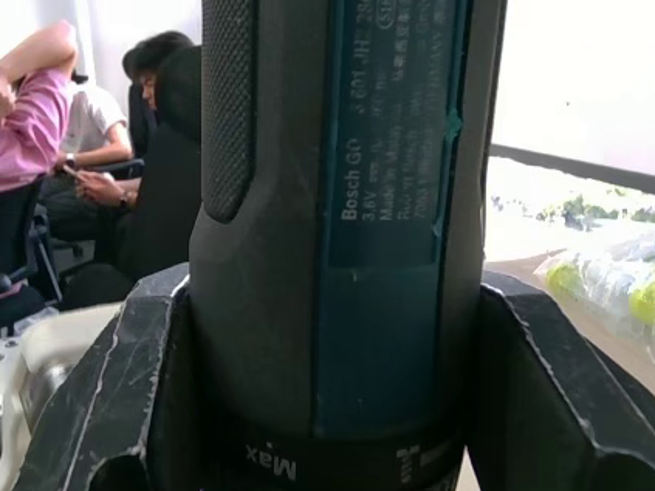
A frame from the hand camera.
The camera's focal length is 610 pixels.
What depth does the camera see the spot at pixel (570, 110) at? Approximately 1.050 m.
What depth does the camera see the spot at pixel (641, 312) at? Approximately 0.484 m.
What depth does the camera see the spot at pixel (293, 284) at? Approximately 0.066 m.
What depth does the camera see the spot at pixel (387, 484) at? Approximately 0.075 m.
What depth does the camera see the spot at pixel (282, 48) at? Approximately 0.059 m.
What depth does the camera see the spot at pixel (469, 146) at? Approximately 0.065 m.
